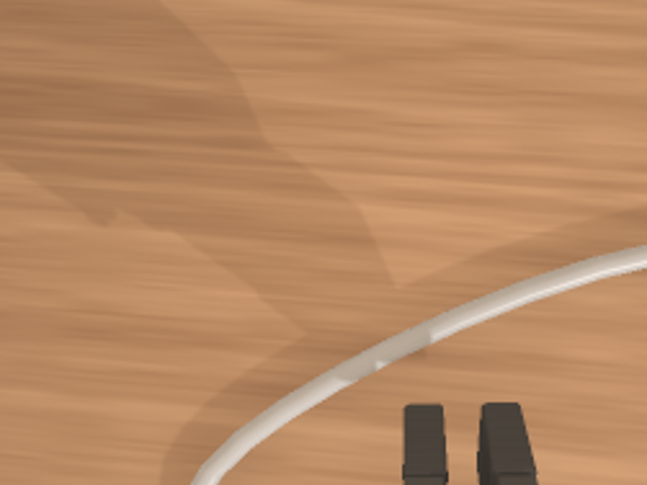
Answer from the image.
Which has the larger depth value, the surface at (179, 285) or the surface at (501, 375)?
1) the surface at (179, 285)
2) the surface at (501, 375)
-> 1
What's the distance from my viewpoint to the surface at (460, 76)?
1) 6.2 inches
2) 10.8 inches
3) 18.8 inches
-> 1
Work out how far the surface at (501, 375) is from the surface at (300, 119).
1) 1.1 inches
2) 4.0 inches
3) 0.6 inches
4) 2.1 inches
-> 2
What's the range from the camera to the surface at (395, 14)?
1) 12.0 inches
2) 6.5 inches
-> 2
